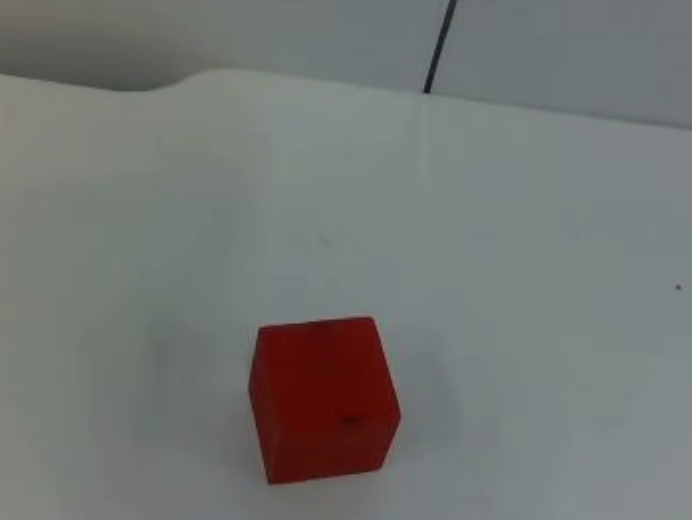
How far apart are the point at (351,507) and the block at (326,399) in real space, point to point? Answer: 5.6 cm
Find the real distance, not the image one, between the point at (401,229) and the point at (675,481). Answer: 17.6 cm
How far away from the viewer does the point at (437,249) sit? Answer: 60.0 cm
Tell me the distance between the camera and the block at (326,399). Answer: 47.6 cm
dist the point at (437,249) to the point at (104,405)? Answer: 18.4 cm
